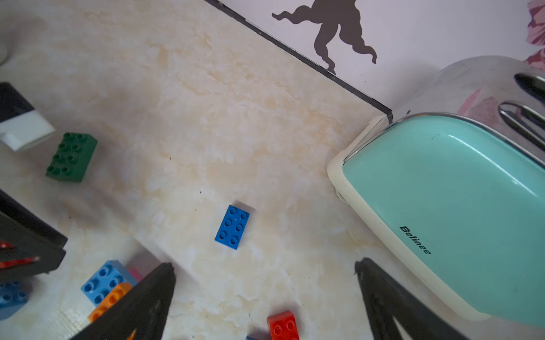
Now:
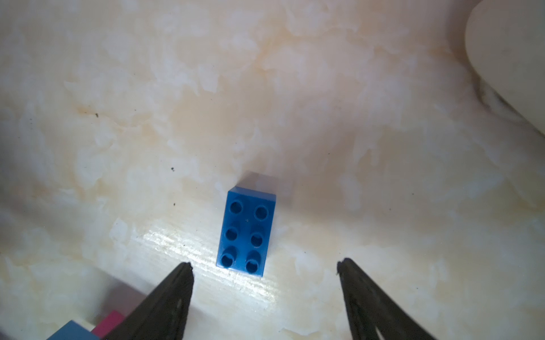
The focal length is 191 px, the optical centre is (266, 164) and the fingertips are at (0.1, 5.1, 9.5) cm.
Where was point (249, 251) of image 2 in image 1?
[233, 234]
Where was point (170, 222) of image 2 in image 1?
[190, 218]
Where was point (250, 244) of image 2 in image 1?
[234, 230]
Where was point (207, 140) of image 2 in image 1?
[222, 183]
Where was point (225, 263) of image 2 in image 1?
[220, 238]
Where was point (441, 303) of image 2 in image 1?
[320, 288]
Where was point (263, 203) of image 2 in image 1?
[244, 212]
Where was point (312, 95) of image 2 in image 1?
[272, 175]
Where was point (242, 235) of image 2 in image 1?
[231, 225]
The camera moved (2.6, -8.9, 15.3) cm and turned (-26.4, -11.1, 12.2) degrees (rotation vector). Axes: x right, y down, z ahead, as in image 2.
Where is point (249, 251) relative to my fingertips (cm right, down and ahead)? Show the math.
In image 1: (233, 234)
Lens distortion: small
With the camera's turn undone = (233, 234) rotated by (26.4, 11.1, -12.2) degrees = (277, 144)
Parallax in y = 144 - 251 = -107 px
Pixels from centre = 144 - 164 = -20 px
Depth = (focal length × move down - pixels from centre × move ahead) / parallax = (191 × (-8.9) - (-20) × 15.3) / (-107) = (-1699.9 - (-306)) / (-107) = -1393.9 / (-107) = 13.0 cm
Right of the camera ≈ -1.1 cm
Down from the camera ≈ 5.5 cm
Offset = (right, down, depth) - fingertips = (-1.1, 5.5, 13.0) - (0.1, 5.1, 9.5) = (-1.2, 0.4, 3.5) cm
Is that point where the fingertips would close? no
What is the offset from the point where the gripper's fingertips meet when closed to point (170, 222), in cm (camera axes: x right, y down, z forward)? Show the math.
In image 1: (190, 218)
Lens distortion: small
With the camera's turn undone = (190, 218) rotated by (26.4, 11.1, -12.2) degrees = (235, 138)
Parallax in y = 138 - 222 = -84 px
Pixels from centre = 138 - 164 = -26 px
Depth = (focal length × move down - pixels from centre × move ahead) / parallax = (191 × (-8.9) - (-26) × 15.3) / (-84) = (-1699.9 - (-397.8)) / (-84) = -1302.1 / (-84) = 15.5 cm
Right of the camera ≈ -7.7 cm
Down from the camera ≈ 4.4 cm
Offset = (right, down, depth) - fingertips = (-7.7, 4.4, 15.5) - (0.1, 5.1, 9.5) = (-7.8, -0.7, 6.0) cm
Is that point where the fingertips would close? no
